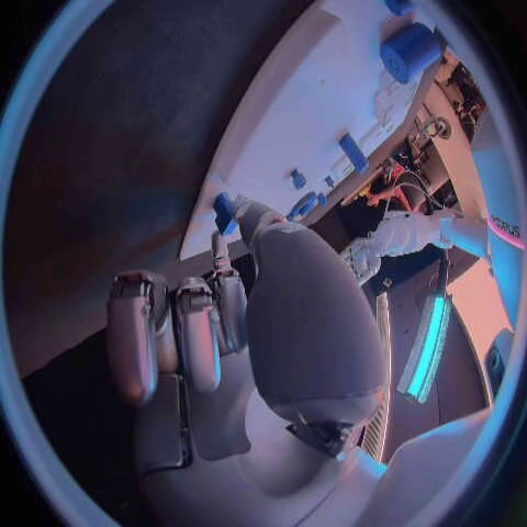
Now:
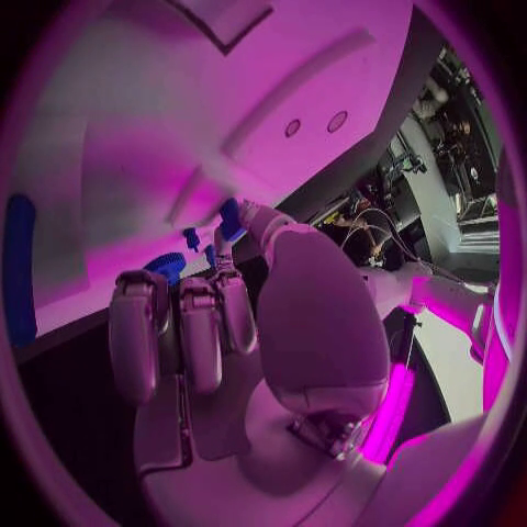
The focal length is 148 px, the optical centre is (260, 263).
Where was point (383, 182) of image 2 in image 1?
[412, 149]
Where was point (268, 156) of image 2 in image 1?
[367, 144]
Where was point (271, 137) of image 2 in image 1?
[371, 138]
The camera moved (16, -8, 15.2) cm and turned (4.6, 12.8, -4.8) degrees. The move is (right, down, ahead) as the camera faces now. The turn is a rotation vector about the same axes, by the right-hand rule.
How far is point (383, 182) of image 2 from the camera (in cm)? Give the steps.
Match in image 1: (412, 149)
Lens distortion: too large to triangulate
Depth by eye ≈ 38.6 cm
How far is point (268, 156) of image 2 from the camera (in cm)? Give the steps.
Match in image 1: (367, 144)
Lens distortion: too large to triangulate
Depth by eye ≈ 10.6 cm
